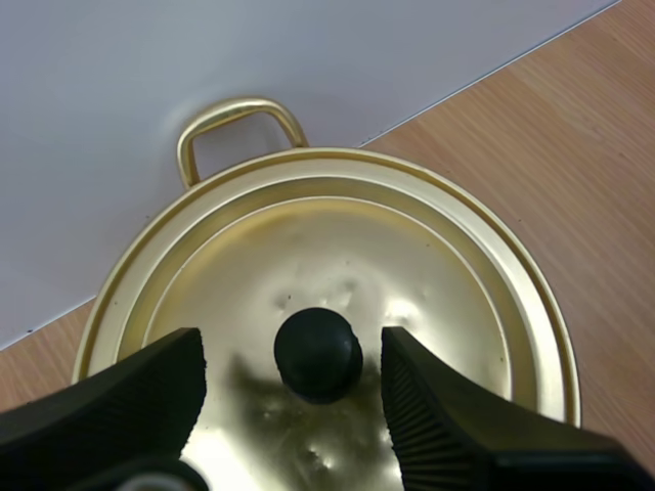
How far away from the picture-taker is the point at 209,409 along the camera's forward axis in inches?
5.38

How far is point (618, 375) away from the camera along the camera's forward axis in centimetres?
20.4

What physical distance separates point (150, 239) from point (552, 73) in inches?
11.13

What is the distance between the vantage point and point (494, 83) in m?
0.276

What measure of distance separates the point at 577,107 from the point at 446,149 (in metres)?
0.098

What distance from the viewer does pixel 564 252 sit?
0.230 meters

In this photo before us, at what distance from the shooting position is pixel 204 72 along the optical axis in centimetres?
14.6

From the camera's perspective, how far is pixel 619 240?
23.2cm

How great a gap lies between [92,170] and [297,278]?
3.54 inches

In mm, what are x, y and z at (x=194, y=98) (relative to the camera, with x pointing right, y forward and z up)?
(-54, 153, 56)

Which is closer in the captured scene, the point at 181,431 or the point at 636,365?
the point at 181,431

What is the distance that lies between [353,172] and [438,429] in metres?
0.114

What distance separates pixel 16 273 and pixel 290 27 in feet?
0.520

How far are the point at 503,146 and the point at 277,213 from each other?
0.169 metres

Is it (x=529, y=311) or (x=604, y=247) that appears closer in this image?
(x=529, y=311)

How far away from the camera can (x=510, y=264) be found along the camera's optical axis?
5.89 inches

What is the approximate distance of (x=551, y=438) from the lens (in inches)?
2.20

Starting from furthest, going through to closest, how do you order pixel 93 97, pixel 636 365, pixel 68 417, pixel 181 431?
pixel 636 365 > pixel 93 97 > pixel 181 431 > pixel 68 417

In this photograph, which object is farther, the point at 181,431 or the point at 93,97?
the point at 93,97

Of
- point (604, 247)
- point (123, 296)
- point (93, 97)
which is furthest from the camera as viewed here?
point (604, 247)

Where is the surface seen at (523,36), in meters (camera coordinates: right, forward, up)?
(0.126, 0.263, 0.139)

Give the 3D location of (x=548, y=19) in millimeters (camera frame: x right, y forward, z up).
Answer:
(143, 264, 151)

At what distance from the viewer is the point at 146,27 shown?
4.76 inches
